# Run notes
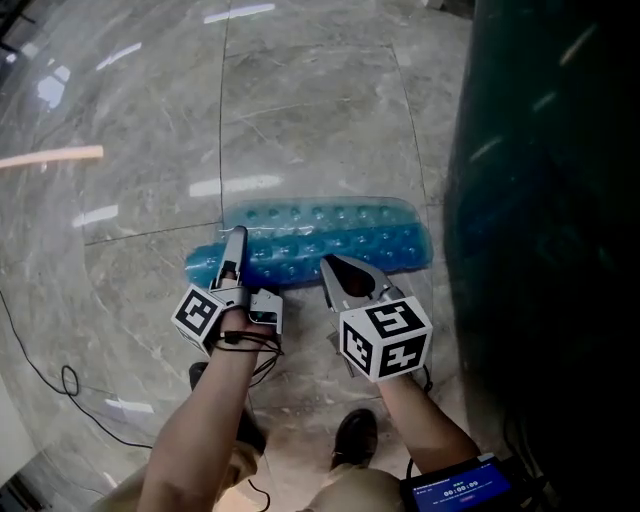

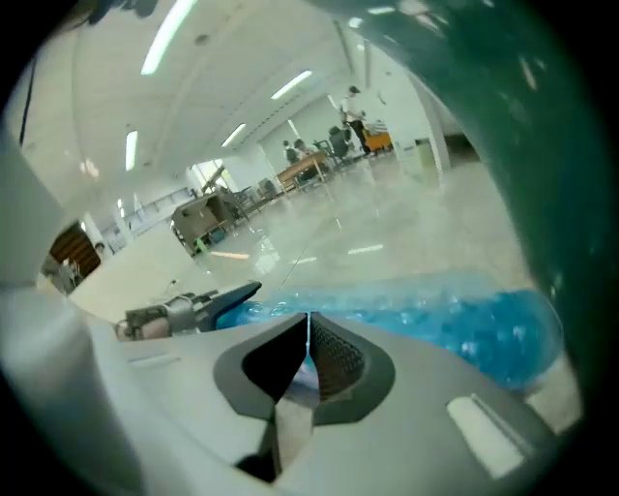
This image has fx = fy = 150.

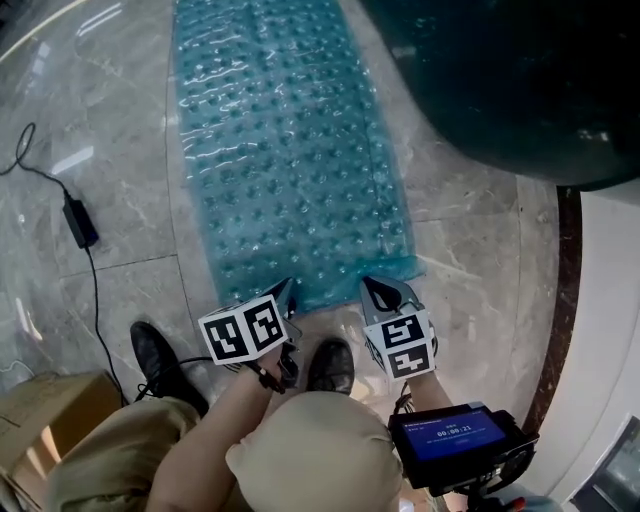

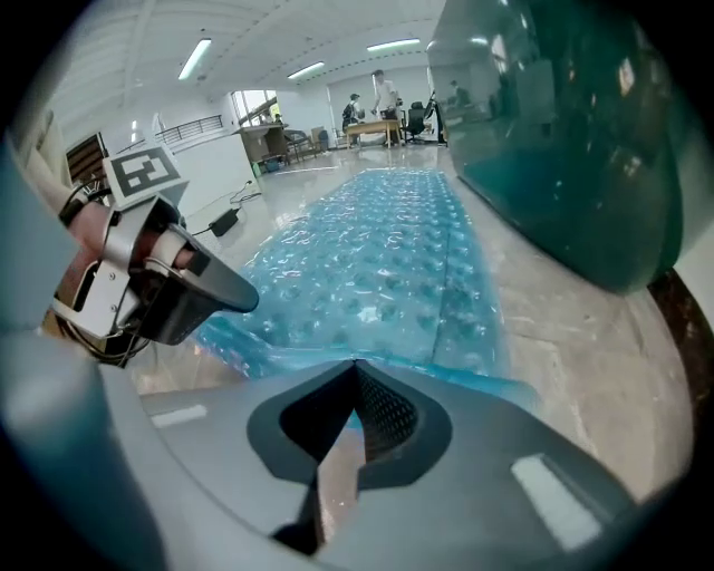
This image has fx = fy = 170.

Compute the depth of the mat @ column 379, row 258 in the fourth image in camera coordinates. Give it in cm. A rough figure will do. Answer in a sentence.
It's roughly 24 centimetres from the lens.
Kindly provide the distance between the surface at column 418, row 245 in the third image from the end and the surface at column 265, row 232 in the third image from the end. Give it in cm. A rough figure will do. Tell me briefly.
approx 77 centimetres
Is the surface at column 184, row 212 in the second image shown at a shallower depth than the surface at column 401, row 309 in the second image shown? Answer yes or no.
No.
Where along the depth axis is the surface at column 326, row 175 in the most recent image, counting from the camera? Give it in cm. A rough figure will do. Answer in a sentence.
It's about 81 centimetres away.
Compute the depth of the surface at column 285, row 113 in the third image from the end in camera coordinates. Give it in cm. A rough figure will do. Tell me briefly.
About 363 centimetres.
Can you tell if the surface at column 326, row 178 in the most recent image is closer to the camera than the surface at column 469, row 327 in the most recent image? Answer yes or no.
No.
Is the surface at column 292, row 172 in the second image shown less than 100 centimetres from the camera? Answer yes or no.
No.
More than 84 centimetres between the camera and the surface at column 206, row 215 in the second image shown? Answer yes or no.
Yes.
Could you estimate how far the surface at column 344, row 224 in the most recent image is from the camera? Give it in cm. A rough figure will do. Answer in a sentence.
I'd estimate 34 centimetres.
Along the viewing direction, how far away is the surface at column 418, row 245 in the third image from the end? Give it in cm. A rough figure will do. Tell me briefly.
Depth: 23 centimetres.
